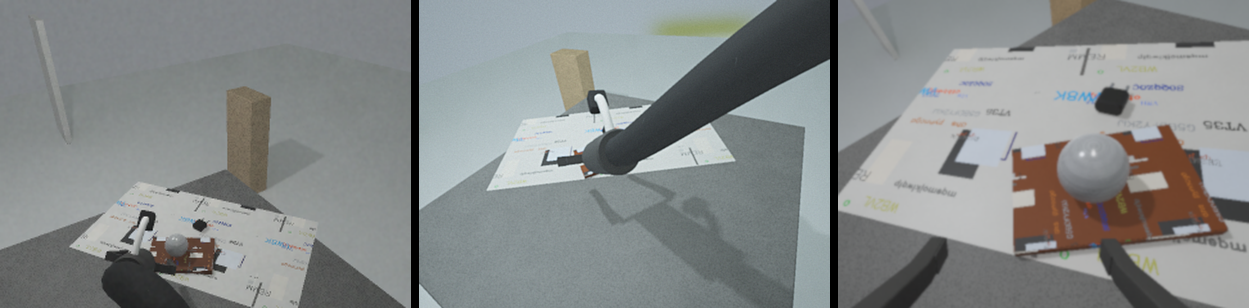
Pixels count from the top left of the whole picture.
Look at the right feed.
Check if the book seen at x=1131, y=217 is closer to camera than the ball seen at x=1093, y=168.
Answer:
no
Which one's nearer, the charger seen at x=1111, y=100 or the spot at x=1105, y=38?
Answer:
charger seen at x=1111, y=100
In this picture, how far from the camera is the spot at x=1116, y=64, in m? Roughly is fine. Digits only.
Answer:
0.36
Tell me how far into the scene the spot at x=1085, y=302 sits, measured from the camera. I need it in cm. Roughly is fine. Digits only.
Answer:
17
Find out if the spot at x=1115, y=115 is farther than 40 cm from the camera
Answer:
no
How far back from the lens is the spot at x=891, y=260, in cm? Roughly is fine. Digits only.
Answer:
21
